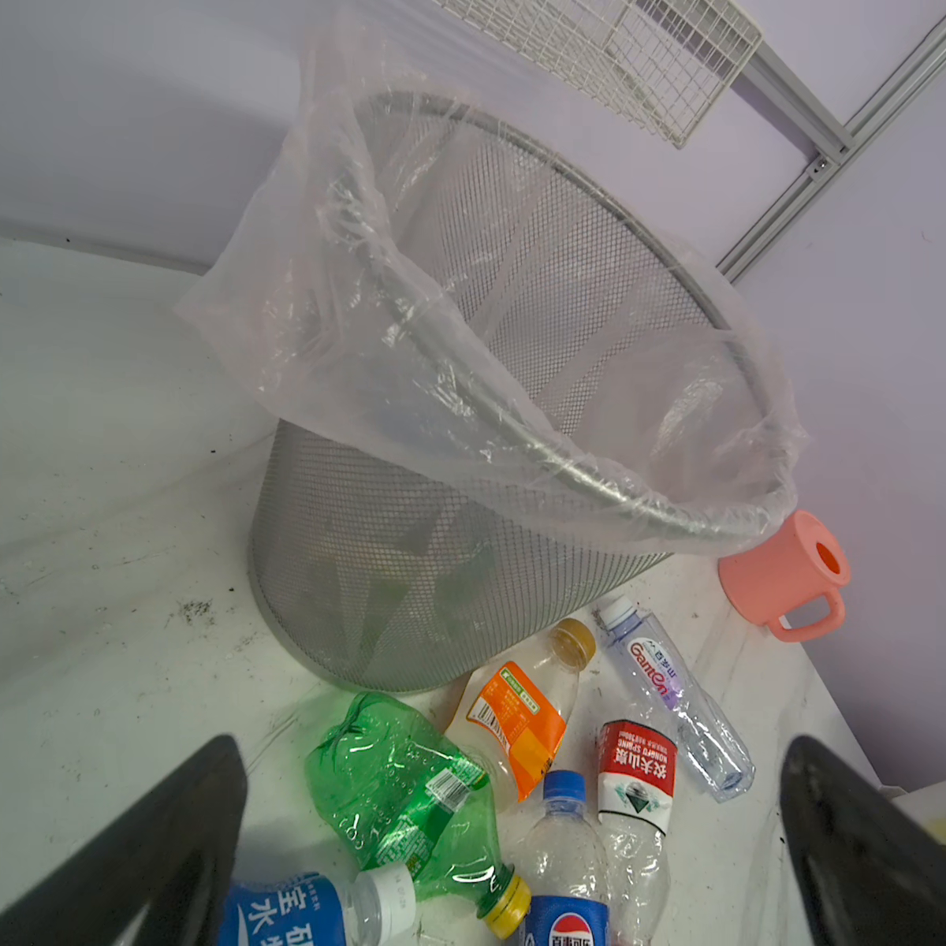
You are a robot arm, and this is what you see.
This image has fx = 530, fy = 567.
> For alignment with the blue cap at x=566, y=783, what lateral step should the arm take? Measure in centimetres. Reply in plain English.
Taken left-right from the claw, the blue cap at x=566, y=783 is located 3.7 cm right.
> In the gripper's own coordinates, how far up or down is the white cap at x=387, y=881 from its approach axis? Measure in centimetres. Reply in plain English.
The up/down offset of the white cap at x=387, y=881 from the tool axis, in the tool frame, is 22.4 cm down.
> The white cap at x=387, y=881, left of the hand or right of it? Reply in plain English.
The white cap at x=387, y=881 lies to the gripper's left.
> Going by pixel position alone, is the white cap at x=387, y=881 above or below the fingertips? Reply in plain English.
In the image, the white cap at x=387, y=881 is below the fingertips.
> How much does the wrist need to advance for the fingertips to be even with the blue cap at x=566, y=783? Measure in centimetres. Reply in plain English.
Projected onto the approach axis, the distance from the fingertips to the blue cap at x=566, y=783 comes to 18.1 cm.
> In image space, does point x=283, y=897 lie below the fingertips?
Yes.
